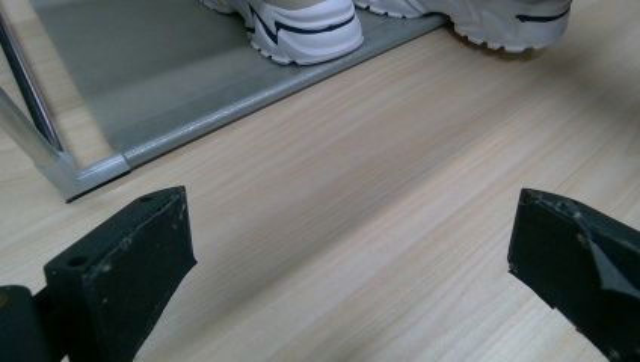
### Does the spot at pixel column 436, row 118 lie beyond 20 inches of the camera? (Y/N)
N

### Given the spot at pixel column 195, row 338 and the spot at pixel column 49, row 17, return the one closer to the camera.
the spot at pixel column 195, row 338

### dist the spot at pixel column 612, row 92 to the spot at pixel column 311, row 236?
around 11.1 inches

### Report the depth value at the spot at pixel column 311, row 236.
around 7.0 inches

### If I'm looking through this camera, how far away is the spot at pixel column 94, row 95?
around 8.6 inches

